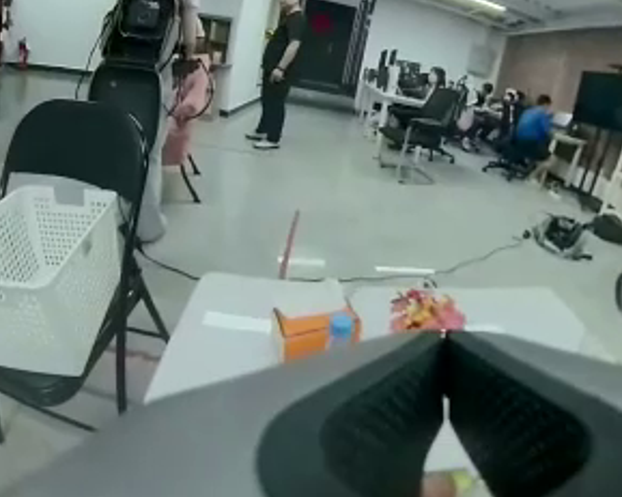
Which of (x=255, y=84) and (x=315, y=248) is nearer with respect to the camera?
(x=315, y=248)

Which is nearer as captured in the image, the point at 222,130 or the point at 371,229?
the point at 371,229

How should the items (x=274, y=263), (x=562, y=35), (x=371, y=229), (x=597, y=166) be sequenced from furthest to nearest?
(x=562, y=35) → (x=597, y=166) → (x=371, y=229) → (x=274, y=263)

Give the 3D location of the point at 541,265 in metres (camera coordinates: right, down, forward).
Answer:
(1.431, 0.179, 1.754)

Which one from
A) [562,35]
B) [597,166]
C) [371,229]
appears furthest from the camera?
[562,35]

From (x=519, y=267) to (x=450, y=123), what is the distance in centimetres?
240.1

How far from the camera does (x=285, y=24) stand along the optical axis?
100.71 inches

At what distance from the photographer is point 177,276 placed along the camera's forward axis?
60.49 inches

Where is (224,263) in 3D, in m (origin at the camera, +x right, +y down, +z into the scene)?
(-0.407, 0.076, 1.652)

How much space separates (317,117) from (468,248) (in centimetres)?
397.0

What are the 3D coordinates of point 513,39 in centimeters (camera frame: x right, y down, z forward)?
(362.2, -395.7, 447.3)

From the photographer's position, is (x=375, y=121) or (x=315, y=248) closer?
(x=315, y=248)

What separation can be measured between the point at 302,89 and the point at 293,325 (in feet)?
19.036

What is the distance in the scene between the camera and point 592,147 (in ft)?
9.298

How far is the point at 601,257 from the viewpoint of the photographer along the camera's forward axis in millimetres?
1851

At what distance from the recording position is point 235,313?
752 millimetres

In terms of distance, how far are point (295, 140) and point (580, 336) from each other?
11.385 feet

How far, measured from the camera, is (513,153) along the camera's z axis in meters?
3.425

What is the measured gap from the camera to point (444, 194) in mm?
2740

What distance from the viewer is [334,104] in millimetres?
5410

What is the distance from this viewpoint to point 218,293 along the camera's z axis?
2.625ft

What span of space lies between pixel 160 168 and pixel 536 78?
563.2cm

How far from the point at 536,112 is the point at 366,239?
3006mm
